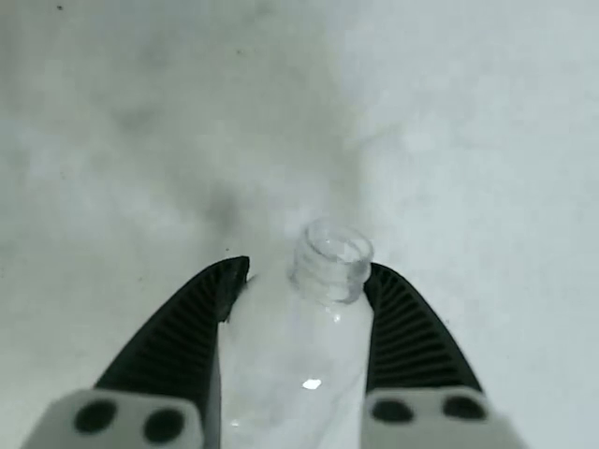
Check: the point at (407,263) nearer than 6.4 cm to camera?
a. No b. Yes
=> a
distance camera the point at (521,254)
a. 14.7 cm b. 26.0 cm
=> a
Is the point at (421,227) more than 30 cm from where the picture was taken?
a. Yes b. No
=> b
